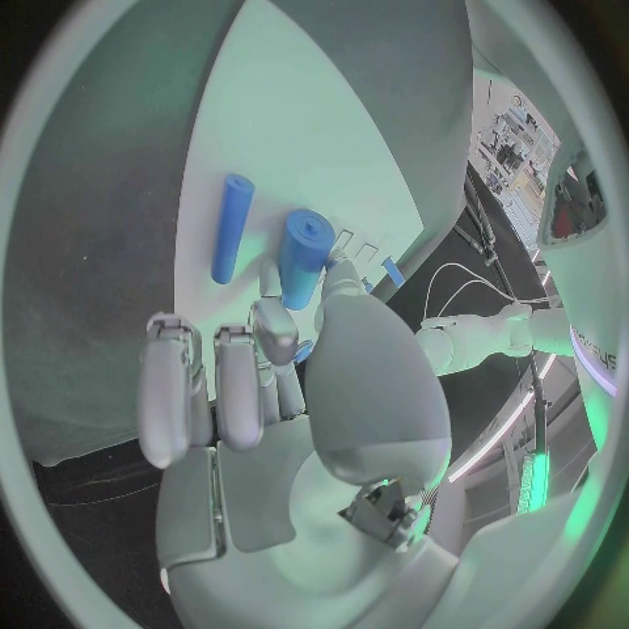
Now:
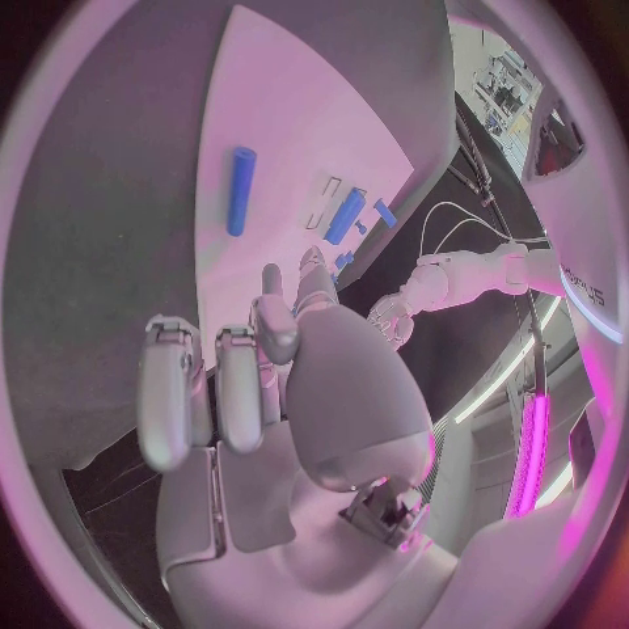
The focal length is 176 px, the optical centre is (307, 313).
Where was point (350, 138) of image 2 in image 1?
[366, 186]
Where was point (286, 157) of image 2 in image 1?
[292, 198]
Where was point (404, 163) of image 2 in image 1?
[415, 219]
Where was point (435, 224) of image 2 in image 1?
[440, 286]
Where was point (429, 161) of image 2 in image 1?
[438, 220]
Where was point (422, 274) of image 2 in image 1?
[426, 338]
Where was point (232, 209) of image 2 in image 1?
[219, 250]
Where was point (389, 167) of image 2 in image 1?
[402, 223]
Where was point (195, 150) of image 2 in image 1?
[181, 168]
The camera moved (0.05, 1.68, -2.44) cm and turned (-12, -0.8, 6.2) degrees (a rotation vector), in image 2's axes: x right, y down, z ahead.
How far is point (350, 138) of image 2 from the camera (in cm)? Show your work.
In image 1: (366, 186)
Lens distortion: too large to triangulate
Depth ≈ 13.4 cm
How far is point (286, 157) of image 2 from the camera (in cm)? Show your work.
In image 1: (292, 198)
Lens distortion: too large to triangulate
Depth ≈ 11.4 cm
